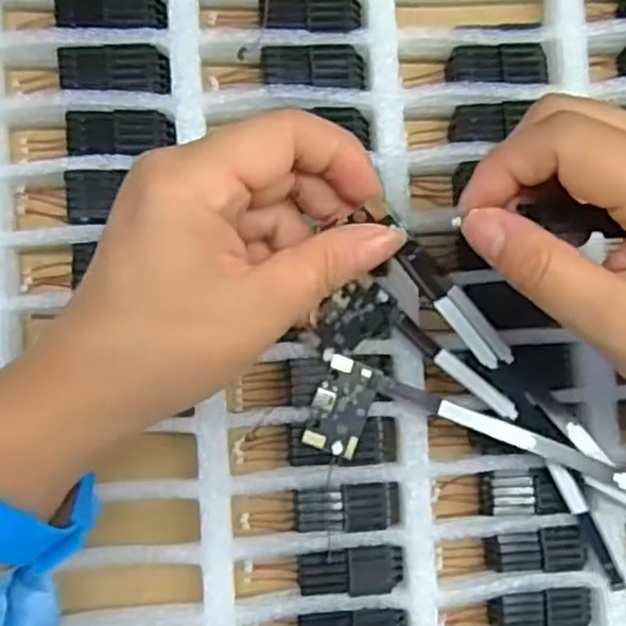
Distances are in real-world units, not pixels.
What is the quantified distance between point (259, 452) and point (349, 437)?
0.140 ft

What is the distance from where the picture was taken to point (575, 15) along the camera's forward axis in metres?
0.31

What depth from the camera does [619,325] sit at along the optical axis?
213 mm

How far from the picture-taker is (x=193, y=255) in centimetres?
21.0

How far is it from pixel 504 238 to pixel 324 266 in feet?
0.18

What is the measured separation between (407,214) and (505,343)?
6.4 centimetres

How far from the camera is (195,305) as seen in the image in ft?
0.69

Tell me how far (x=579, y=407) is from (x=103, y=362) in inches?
7.48

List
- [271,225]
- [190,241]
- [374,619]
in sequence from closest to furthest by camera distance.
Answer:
[190,241] → [271,225] → [374,619]

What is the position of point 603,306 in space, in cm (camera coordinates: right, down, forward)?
(8.3, -0.2, 21.4)

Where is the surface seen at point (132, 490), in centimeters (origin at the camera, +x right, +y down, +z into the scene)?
(-6.7, 6.7, 28.7)

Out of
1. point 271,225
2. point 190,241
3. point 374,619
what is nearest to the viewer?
point 190,241

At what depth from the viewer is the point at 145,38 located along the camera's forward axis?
0.30 m

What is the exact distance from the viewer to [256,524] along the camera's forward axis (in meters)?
0.31

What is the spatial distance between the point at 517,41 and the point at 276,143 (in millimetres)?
146

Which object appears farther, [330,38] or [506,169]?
[330,38]

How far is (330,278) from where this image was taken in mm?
231

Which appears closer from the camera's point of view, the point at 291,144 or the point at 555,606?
the point at 291,144

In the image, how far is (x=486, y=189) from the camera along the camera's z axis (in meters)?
0.22

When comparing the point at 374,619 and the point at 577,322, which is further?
the point at 374,619

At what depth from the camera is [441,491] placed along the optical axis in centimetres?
31.7

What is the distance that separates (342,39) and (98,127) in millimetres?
101

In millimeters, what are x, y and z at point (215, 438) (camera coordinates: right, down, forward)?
(-37, 48, 292)
